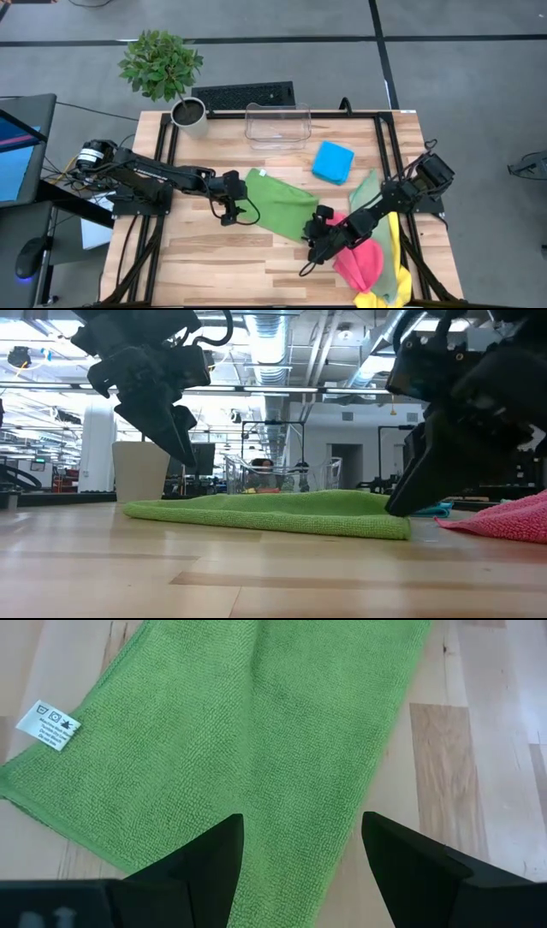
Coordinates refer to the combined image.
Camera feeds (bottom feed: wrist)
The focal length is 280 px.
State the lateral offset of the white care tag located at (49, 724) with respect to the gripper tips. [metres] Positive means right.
-0.152

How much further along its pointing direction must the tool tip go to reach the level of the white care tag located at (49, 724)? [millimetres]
74

